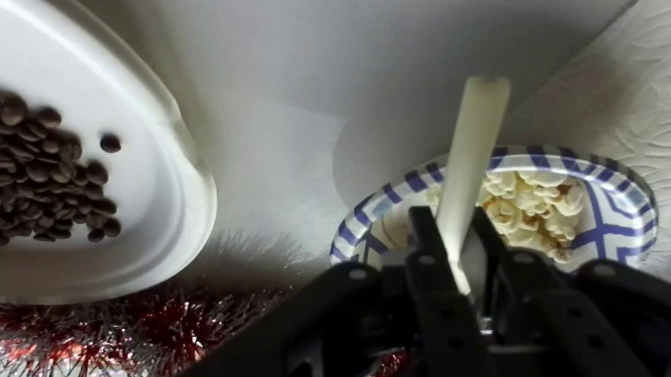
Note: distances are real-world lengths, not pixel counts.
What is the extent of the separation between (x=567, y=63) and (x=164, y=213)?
194 millimetres

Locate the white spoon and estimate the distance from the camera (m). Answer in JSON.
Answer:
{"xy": [476, 132], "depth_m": 0.134}

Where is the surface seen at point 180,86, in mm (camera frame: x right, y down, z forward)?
(-62, -41, 200)

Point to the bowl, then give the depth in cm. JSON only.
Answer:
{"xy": [621, 232], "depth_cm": 21.0}

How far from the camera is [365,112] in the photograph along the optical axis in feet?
0.68

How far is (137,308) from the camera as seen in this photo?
294 mm

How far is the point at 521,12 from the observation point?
17.0 cm

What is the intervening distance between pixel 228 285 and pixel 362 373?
20.9 cm

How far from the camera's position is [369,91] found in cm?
19.9

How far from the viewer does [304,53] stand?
187 mm

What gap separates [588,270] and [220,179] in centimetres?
17.2

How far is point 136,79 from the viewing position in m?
0.17

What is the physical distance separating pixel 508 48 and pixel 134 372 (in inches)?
10.64

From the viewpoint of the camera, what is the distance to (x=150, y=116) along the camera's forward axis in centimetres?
18.6

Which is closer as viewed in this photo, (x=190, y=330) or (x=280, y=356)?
(x=280, y=356)

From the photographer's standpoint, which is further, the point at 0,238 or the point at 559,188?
the point at 0,238

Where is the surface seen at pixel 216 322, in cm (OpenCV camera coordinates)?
(-7.1, 8.0, 29.9)

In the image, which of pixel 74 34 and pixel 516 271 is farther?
pixel 74 34

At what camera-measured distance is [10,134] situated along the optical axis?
0.706ft
